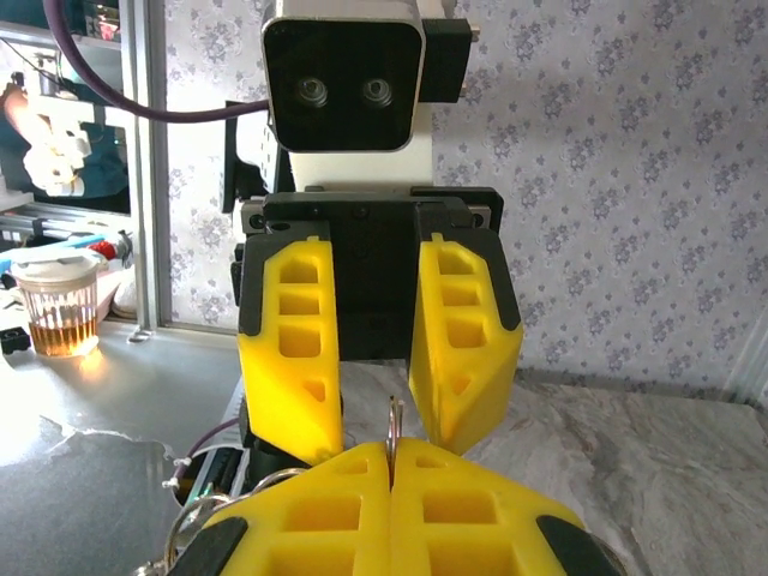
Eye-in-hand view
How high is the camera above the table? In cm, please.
39.1 cm
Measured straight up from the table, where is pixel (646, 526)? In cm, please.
0.0 cm
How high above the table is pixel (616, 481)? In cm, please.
0.0 cm
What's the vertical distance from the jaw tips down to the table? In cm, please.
32.3 cm
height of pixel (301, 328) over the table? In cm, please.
33.2 cm
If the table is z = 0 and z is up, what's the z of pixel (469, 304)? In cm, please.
33.8 cm
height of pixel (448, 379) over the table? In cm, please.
32.9 cm
